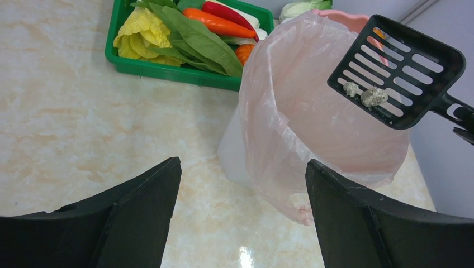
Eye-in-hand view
The left/right displacement of the bin @ column 313, row 128 relative to the tool tip is 12.2 cm to the right.
